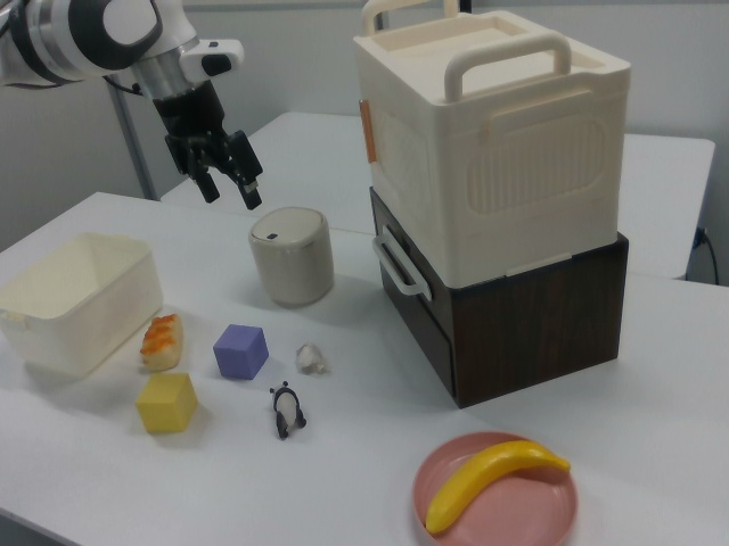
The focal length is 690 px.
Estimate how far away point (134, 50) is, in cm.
72.7
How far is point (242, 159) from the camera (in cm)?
84.7
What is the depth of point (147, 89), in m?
0.814
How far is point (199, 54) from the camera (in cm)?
79.8
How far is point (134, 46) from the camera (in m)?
0.721
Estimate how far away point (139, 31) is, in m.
0.724
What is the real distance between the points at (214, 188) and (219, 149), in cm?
11.0
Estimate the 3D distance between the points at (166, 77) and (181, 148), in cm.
14.2
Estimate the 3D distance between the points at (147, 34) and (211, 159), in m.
0.182
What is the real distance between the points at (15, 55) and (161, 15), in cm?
15.8
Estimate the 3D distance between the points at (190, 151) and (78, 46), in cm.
21.9
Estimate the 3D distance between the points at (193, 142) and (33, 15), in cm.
23.7
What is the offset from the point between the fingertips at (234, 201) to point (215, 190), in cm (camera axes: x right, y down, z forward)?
-3.1, -1.9, 2.7
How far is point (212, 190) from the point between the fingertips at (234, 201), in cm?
4.5
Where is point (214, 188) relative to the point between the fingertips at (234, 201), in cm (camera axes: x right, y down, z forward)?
-3.2, -2.2, 2.6
